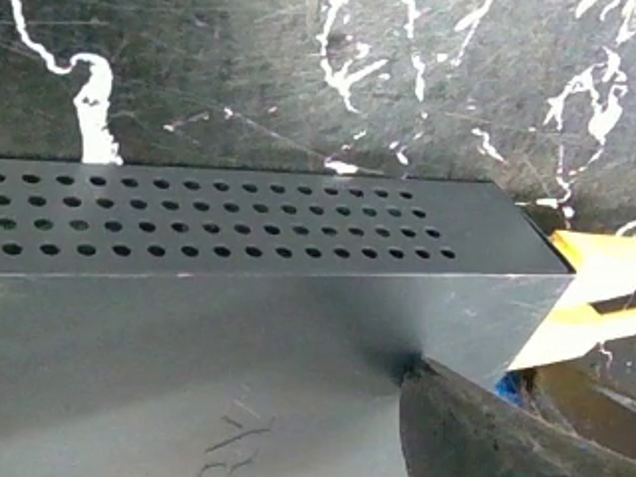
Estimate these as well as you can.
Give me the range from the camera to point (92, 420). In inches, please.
5.0in
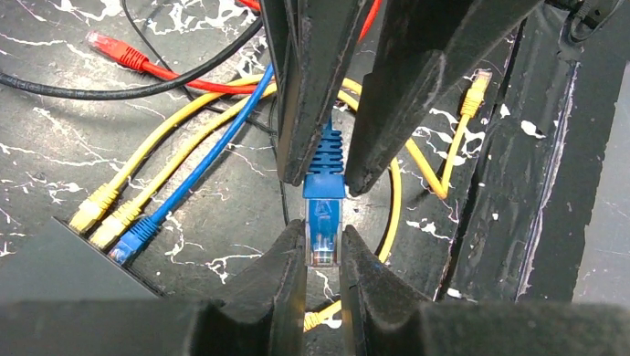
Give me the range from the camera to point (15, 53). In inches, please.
10.9in
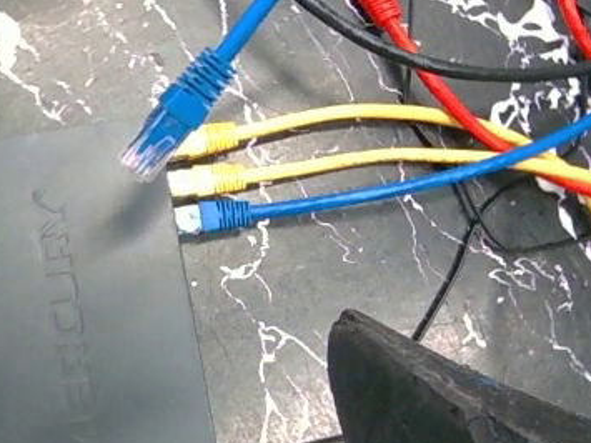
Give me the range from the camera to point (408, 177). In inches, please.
13.6in
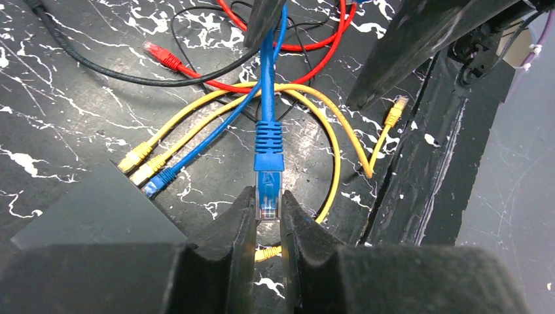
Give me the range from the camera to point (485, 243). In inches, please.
14.9in
